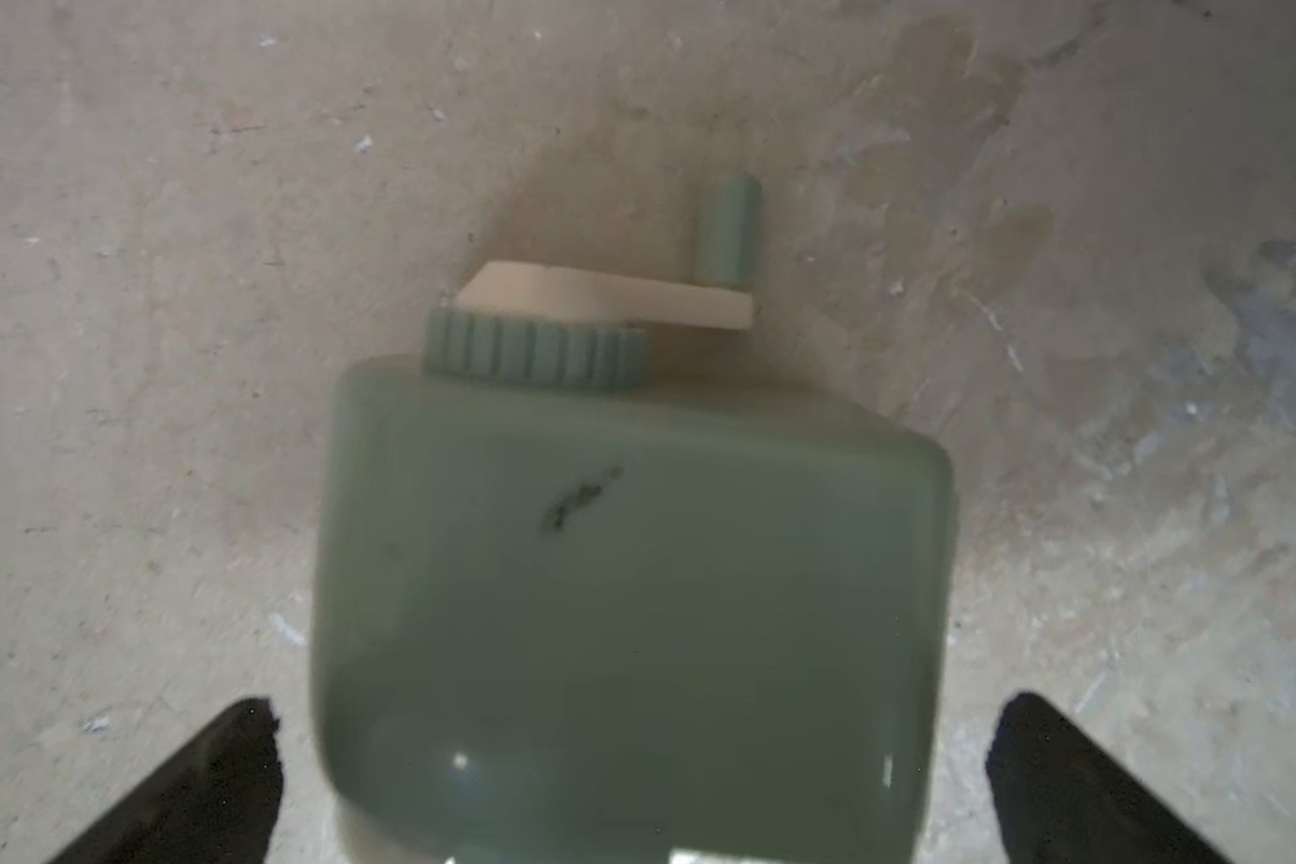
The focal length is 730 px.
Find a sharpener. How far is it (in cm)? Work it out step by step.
Pixel: (630, 575)
Endpoints: (317, 564), (955, 514)
Apparent size = √((955 - 317)² + (564 - 514)²) = 640 px
Real size ≈ 8.0 cm
Depth = focal length × real size / apparent size = 730 × 8.0 / 640 = 9.1 cm
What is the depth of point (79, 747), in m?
0.15
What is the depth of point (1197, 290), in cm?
14.0
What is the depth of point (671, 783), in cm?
8.6
